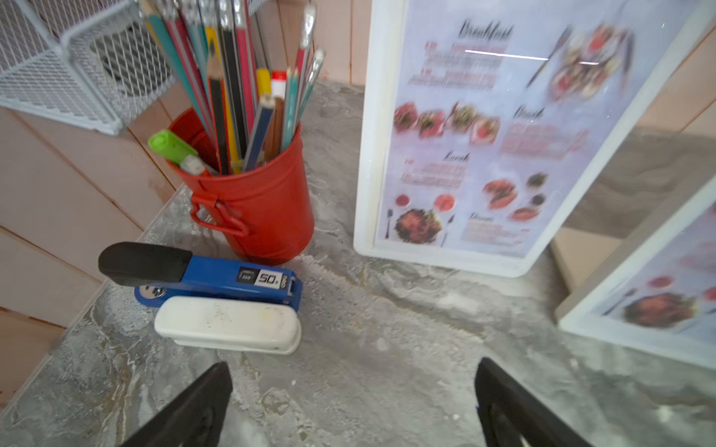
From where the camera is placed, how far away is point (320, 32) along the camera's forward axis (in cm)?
39.7

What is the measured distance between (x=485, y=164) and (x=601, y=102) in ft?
0.218

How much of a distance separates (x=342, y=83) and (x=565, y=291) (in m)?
0.414

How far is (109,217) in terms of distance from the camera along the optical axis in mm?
269

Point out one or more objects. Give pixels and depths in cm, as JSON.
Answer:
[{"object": "black handle", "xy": [145, 263], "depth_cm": 19.0}, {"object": "white plastic stapler", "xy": [229, 322], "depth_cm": 18.2}, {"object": "white plastic menu holder", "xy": [372, 155], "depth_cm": 18.9}]

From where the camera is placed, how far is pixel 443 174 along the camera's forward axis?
190 mm

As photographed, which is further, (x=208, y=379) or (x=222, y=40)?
(x=222, y=40)

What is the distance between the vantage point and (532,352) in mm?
208

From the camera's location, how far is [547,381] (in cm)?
19.7

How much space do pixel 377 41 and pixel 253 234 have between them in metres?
0.156

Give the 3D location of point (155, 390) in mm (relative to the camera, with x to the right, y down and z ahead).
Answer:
(-150, 116, 192)

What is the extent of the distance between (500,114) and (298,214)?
164 millimetres

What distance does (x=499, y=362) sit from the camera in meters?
0.204

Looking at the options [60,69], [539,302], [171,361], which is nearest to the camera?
[60,69]

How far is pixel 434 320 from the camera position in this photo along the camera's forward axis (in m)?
0.221

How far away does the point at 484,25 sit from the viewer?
13.6 centimetres

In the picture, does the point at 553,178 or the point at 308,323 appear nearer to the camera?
the point at 553,178

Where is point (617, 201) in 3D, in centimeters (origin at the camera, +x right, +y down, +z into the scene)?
(31.3, -3.0, 29.4)
